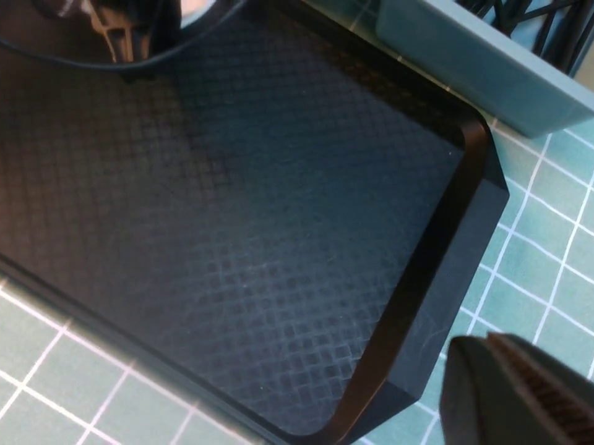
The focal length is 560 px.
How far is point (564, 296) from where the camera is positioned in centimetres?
44.4

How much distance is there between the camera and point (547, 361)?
98 millimetres

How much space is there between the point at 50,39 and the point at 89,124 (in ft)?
0.24

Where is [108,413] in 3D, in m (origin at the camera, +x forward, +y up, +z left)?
(0.334, -0.115, 0.113)

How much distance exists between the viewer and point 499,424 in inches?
3.28

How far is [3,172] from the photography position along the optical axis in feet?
1.20

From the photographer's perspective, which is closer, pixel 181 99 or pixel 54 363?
pixel 54 363

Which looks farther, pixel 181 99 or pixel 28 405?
pixel 181 99

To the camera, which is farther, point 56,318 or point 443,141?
point 443,141

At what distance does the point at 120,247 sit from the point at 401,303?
19.3cm

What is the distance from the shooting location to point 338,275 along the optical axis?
397 millimetres

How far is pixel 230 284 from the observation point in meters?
0.38

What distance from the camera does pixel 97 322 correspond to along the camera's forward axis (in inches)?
13.61

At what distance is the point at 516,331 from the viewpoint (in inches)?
16.70

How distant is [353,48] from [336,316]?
8.66 inches

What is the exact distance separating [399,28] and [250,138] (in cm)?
14.4

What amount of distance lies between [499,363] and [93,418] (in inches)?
11.64

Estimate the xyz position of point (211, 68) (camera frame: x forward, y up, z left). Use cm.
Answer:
(43.0, 11.8, 6.6)

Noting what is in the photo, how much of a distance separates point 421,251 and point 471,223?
0.04 m

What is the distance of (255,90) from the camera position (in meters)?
0.43

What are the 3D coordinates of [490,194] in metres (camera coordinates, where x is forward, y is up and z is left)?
(0.417, 0.021, -0.141)
